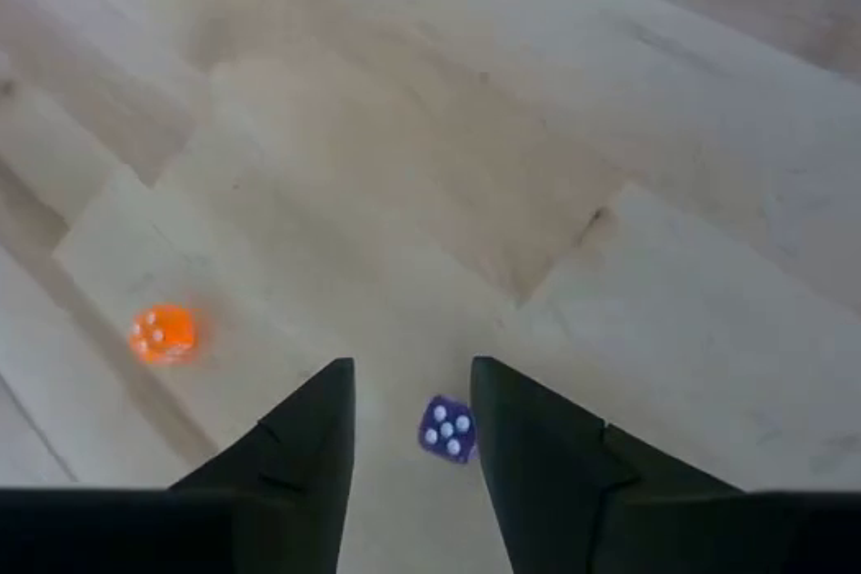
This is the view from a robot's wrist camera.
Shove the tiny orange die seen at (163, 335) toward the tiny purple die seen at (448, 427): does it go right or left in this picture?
right
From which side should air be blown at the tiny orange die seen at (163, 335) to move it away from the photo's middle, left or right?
right
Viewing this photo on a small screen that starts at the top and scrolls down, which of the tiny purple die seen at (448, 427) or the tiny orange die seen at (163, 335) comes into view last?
the tiny purple die
